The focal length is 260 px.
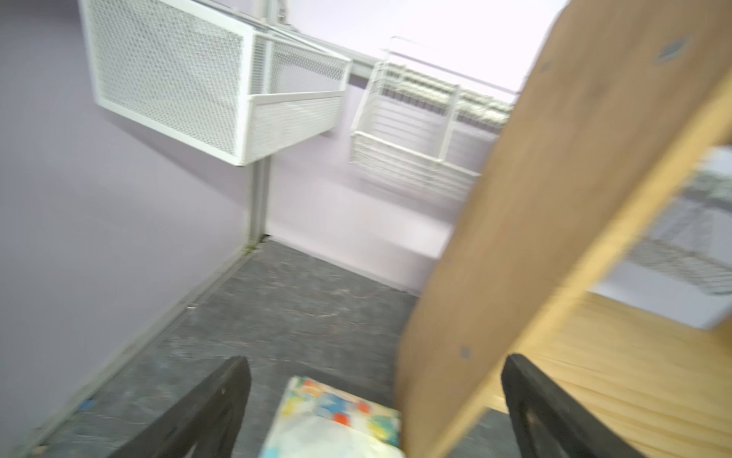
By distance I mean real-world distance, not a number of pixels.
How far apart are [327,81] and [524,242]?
399 mm

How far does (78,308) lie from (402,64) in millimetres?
502

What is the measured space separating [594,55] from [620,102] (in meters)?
0.055

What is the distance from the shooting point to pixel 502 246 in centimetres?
21.0

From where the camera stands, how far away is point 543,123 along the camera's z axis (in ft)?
0.667

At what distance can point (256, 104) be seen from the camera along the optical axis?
0.215m

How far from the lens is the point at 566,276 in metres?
0.139

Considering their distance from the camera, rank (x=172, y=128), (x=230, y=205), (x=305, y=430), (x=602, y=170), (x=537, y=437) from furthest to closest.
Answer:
(x=230, y=205)
(x=305, y=430)
(x=172, y=128)
(x=602, y=170)
(x=537, y=437)

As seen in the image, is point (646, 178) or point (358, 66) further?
point (358, 66)

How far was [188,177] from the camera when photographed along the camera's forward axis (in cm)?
38.7

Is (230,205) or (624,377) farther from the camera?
(230,205)

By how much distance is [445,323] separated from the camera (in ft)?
0.926

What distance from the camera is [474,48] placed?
0.402 meters

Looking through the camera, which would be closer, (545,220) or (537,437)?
(537,437)

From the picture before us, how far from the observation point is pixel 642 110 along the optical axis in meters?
0.125

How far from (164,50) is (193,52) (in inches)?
1.11

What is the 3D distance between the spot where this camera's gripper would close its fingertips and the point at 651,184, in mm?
142

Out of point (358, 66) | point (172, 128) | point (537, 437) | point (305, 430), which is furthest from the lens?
point (358, 66)

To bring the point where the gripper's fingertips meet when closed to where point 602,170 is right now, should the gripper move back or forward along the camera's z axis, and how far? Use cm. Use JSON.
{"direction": "forward", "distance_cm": 4.3}

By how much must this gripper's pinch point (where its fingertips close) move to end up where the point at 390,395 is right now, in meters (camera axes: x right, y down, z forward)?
(0.031, 0.188, 0.294)

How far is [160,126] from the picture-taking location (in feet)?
0.760

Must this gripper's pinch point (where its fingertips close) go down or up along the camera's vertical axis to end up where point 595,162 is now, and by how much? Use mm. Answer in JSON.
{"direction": "up", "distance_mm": 84}

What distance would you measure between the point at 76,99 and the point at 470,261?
15.40 inches

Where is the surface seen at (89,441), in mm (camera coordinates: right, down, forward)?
(-290, 208, 265)

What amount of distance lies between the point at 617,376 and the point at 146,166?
0.549 meters

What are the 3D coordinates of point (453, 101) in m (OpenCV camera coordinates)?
(0.126, -0.176, 0.391)

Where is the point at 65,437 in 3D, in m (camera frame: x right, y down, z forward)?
(-0.313, 0.202, 0.263)
